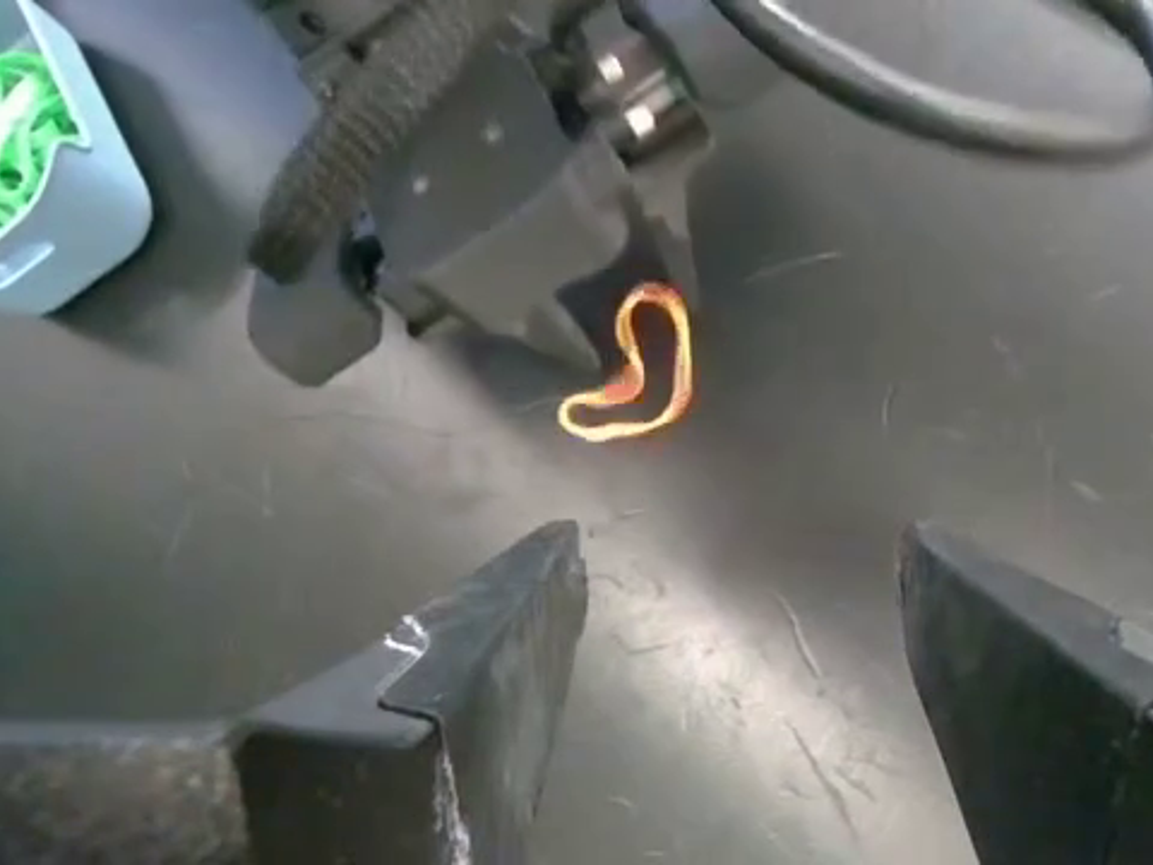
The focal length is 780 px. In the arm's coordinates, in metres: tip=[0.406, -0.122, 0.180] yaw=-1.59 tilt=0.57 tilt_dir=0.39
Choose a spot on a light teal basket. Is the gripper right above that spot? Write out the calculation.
Light teal basket: pixel (13, 272)
Spot straight below the gripper: (834, 561)
Error right in the image ≈ -0.325 m
Error up in the image ≈ 0.115 m
Image right, in the arm's axes = (cos(yaw), sin(yaw)) = (cos(-1.59), sin(-1.59)) = (-0.019, -1.000)
Image up, in the arm's axes = (-sin(yaw), cos(yaw)) = (1.000, -0.019)
Move = error right · image right + error up · image up = -0.325 · (-0.019, -1.000) + 0.115 · (1.000, -0.019) = (0.121, 0.323) m
Goal = tip + move = (0.406, -0.122) + (0.121, 0.323) = (0.527, 0.201) m
Distance to move = √(0.121² + 0.323²) = 0.345 m
Lined up (within 0.02 m)? 0.345 ≥ 0.02, so no
